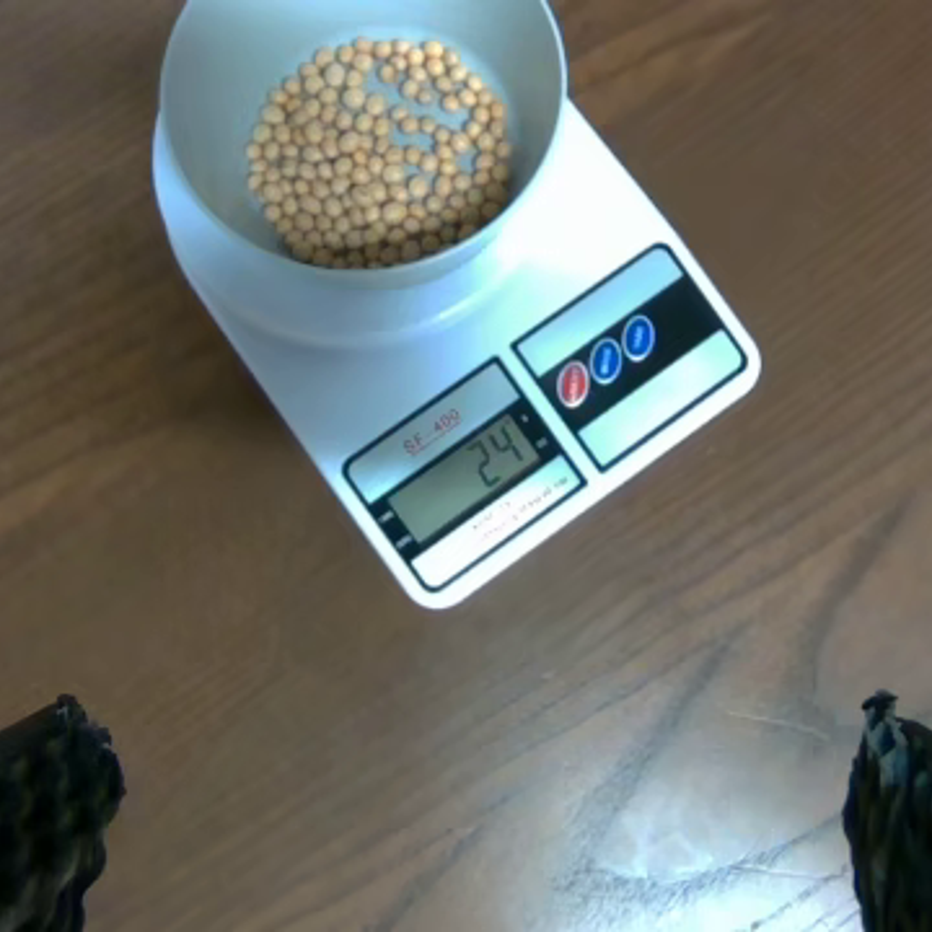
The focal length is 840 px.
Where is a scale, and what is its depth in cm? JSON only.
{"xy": [519, 374], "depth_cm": 29.7}
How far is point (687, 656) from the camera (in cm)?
30.1
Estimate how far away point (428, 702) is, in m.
0.30
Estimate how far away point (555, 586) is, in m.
0.30
